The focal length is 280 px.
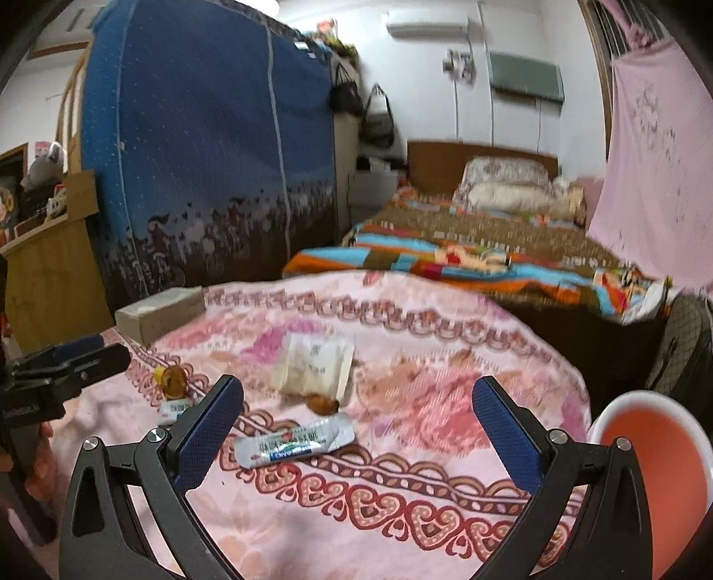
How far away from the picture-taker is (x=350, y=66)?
1.760m

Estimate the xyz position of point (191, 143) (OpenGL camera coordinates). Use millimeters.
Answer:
(-549, 521, -702)

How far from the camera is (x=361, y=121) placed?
7.128ft

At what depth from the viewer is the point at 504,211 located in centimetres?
161.0

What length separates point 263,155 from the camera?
1052 mm

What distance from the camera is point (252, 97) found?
0.894m

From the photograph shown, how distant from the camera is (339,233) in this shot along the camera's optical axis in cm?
203.6

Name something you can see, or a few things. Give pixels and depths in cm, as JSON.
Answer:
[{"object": "cream packet", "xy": [314, 366], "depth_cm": 21.0}, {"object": "brown scrap", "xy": [323, 404], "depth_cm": 17.9}]

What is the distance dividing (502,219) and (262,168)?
1.358 m

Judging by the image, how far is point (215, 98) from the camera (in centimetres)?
72.2

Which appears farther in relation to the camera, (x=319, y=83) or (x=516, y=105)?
(x=516, y=105)

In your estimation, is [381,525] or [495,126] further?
[495,126]

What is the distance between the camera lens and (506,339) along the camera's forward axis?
0.230 meters

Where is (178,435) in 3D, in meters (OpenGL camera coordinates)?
(-0.055, -0.043, -0.065)

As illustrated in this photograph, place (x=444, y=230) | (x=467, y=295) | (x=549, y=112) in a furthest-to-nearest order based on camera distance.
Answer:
(x=549, y=112) → (x=444, y=230) → (x=467, y=295)

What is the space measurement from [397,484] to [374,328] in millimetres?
153

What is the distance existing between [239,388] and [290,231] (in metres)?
1.341

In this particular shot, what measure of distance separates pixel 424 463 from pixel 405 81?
2813 millimetres
